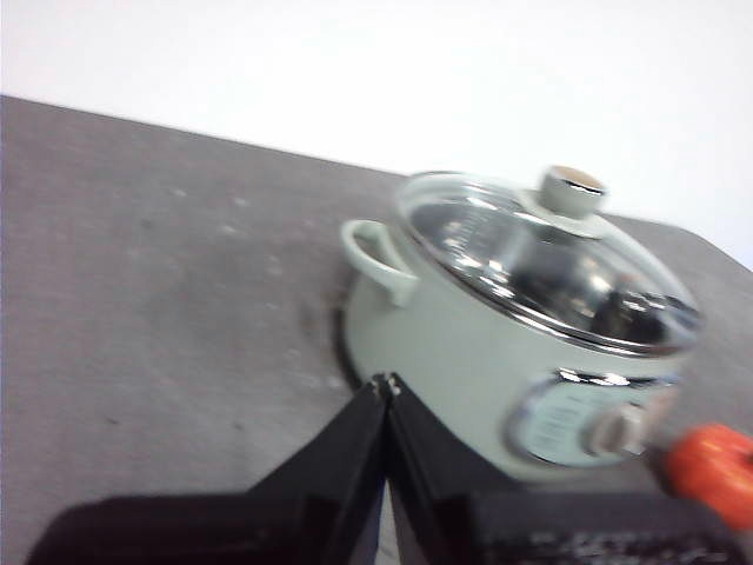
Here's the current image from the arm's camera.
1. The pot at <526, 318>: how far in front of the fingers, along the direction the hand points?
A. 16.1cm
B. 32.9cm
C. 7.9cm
A.
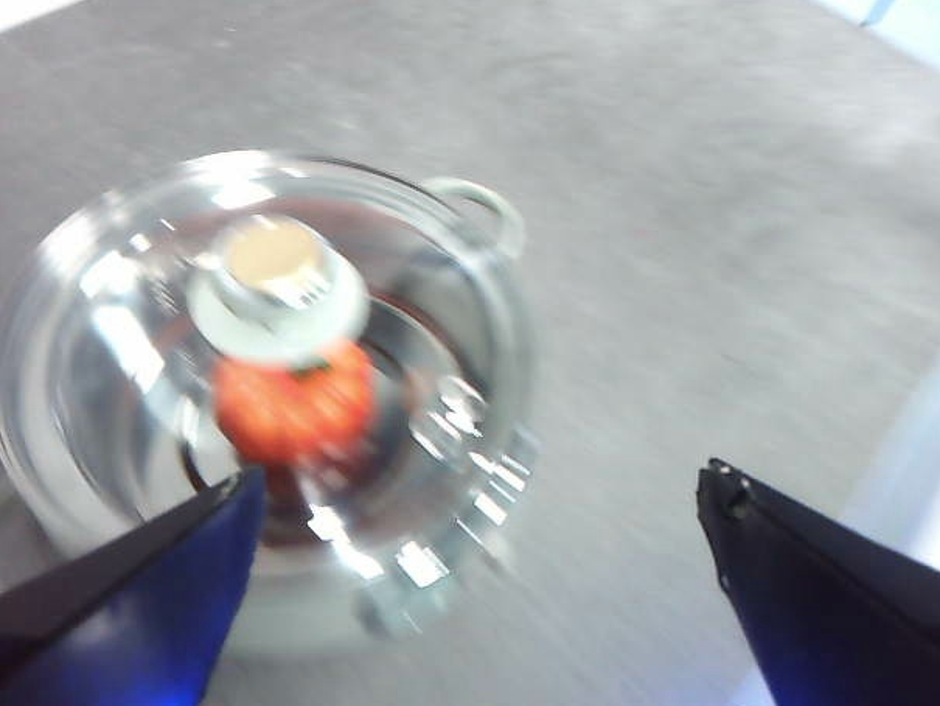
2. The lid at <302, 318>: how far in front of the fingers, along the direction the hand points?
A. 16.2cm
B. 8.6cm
A.
